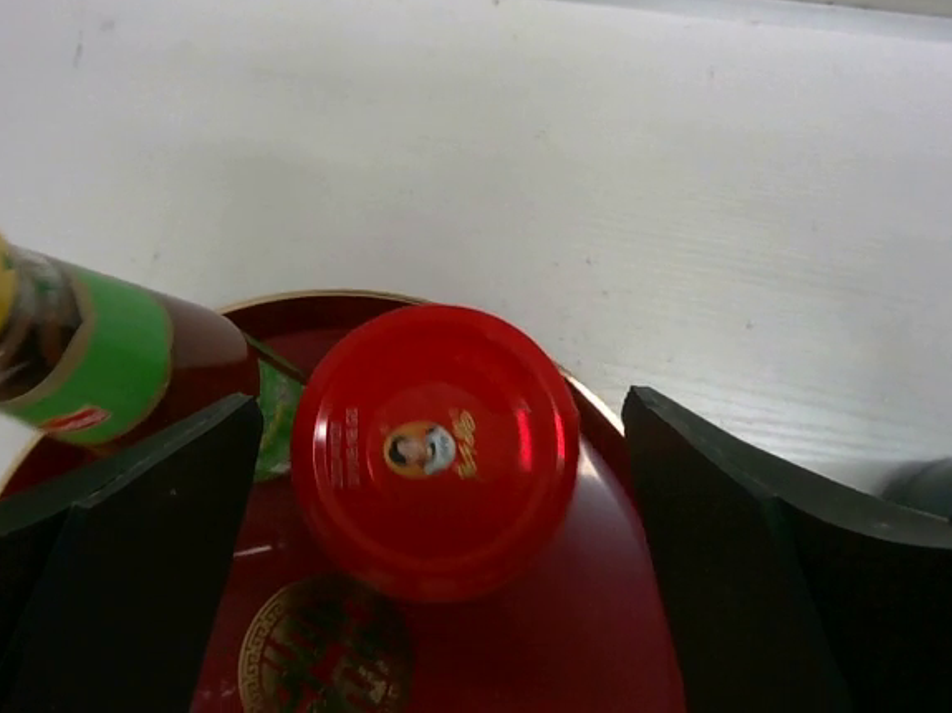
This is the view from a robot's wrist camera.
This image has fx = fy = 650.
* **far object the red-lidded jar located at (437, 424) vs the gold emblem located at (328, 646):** the gold emblem
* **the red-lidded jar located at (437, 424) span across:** 6.3 cm
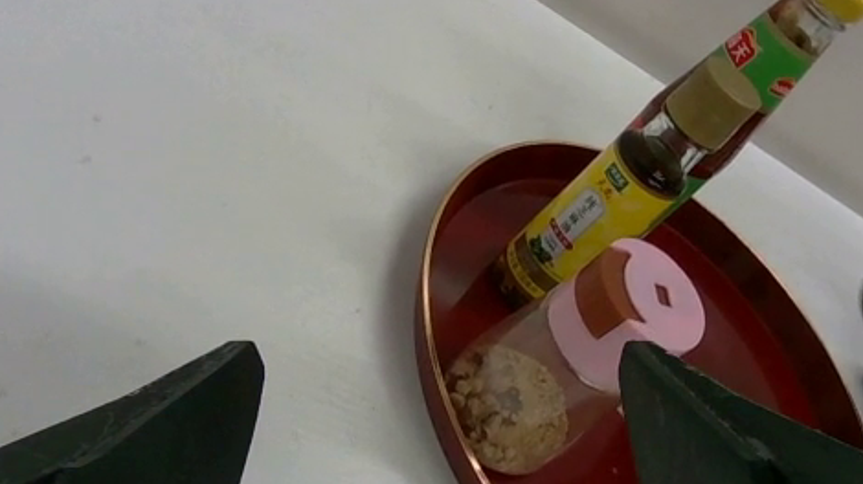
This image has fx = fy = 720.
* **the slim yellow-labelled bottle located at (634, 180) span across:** 3.8 cm
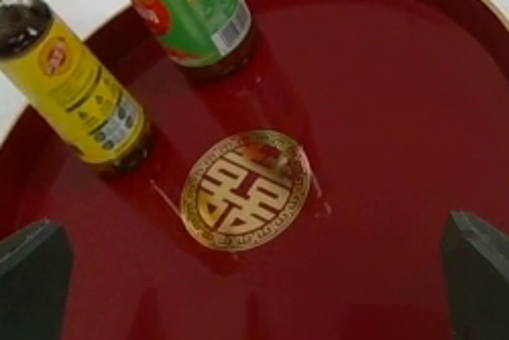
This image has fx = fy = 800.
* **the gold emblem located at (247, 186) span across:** 7.0 cm
